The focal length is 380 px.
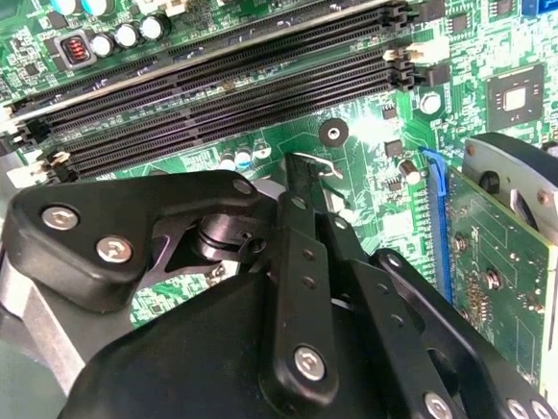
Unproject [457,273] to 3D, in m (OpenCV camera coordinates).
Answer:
(0.078, 0.028, 0.169)

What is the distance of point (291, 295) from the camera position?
0.078 m

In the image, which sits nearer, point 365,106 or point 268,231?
point 268,231

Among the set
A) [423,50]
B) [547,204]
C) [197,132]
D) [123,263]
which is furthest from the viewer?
[197,132]

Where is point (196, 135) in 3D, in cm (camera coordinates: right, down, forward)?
(-3.2, -2.9, 14.6)

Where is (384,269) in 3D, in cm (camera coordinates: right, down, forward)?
(3.2, 1.8, 11.7)

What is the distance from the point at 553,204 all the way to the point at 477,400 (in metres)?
0.053

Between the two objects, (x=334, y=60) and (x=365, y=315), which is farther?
(x=334, y=60)

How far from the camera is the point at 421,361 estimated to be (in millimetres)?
78

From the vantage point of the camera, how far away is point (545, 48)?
0.143 m

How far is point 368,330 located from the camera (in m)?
0.084

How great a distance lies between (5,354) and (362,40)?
0.170 m

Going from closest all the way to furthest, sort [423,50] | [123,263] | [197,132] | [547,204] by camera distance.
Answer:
1. [123,263]
2. [547,204]
3. [423,50]
4. [197,132]

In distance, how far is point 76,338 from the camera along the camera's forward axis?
2.53 inches

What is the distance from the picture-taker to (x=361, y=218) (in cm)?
17.6

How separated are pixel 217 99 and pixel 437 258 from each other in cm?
12.6

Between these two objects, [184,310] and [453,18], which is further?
[453,18]

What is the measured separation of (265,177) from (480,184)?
0.268ft

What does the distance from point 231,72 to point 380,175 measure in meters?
0.076

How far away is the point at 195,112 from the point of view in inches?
5.61

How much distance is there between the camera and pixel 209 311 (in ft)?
0.239

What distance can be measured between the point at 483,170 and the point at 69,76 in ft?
0.498

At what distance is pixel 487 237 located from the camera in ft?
0.430
